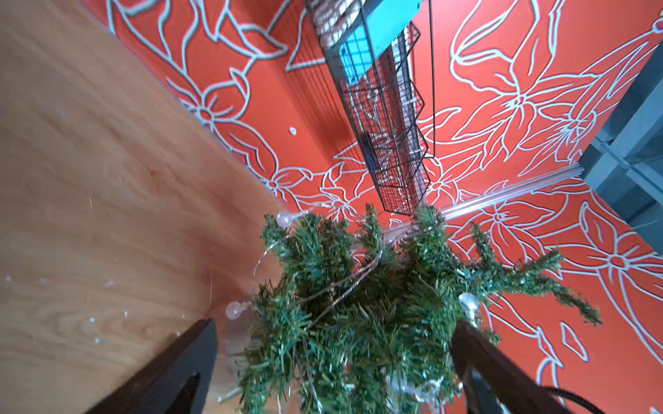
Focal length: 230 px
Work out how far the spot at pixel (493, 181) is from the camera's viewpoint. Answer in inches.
31.9 in

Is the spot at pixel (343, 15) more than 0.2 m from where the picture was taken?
yes

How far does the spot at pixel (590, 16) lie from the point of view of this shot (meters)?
0.434 m

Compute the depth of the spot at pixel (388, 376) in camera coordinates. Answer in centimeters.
8.4 cm

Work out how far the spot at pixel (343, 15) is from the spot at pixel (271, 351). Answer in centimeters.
29.7 cm

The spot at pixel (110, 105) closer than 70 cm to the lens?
yes

